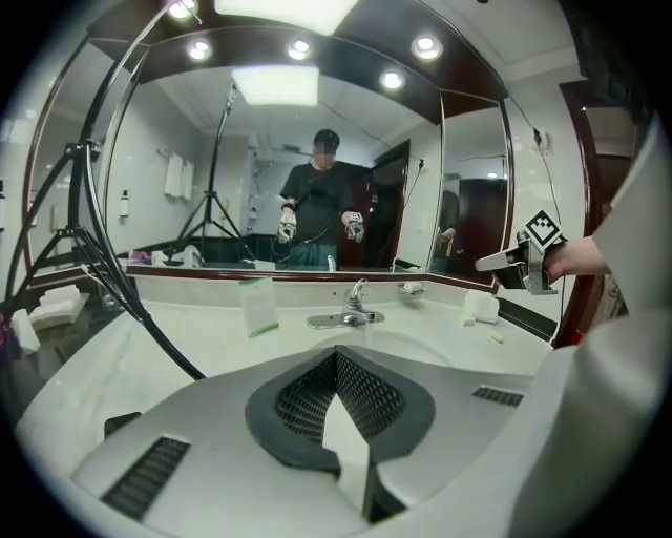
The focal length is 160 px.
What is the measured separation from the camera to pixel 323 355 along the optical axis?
0.096 metres

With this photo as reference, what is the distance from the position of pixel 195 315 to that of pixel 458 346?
0.813 metres

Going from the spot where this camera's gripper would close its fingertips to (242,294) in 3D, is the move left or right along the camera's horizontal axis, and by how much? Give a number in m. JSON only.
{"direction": "left", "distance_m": 0.230}

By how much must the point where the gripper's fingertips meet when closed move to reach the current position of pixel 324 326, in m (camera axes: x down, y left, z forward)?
(0.123, 0.032, 0.344)

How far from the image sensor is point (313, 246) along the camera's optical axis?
1.218 m

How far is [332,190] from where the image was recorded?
1137 mm

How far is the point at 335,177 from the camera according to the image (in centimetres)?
112.0

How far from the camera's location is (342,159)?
176.4cm

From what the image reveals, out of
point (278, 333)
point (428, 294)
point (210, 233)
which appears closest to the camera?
point (278, 333)

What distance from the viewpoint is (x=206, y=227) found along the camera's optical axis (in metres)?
0.723

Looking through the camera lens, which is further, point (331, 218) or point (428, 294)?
point (331, 218)

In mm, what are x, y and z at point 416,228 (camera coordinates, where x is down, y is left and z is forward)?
(-295, -637, 1119)

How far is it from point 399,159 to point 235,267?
67.11 inches

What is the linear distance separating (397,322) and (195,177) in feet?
7.044

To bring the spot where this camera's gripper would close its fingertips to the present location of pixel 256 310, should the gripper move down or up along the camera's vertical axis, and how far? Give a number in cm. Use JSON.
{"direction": "down", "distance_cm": 5.8}

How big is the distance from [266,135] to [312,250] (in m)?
1.576

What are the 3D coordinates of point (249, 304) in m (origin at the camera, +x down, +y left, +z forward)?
(0.093, 0.209, 0.365)

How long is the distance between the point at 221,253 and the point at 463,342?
2.132 meters

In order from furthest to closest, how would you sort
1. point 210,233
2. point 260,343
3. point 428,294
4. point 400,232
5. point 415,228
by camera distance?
point 210,233 > point 400,232 > point 415,228 > point 428,294 > point 260,343

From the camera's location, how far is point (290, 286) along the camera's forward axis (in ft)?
1.669

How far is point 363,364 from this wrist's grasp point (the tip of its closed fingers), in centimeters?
3.1

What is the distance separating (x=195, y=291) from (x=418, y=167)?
60.84 inches

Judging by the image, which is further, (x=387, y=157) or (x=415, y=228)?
(x=387, y=157)

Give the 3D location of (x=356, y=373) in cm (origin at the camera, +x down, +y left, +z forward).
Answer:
(6.1, -1.3, 8.1)

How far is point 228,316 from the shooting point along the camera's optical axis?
0.419 meters

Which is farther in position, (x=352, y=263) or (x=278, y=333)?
(x=352, y=263)

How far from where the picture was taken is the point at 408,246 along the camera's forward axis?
1.196 meters
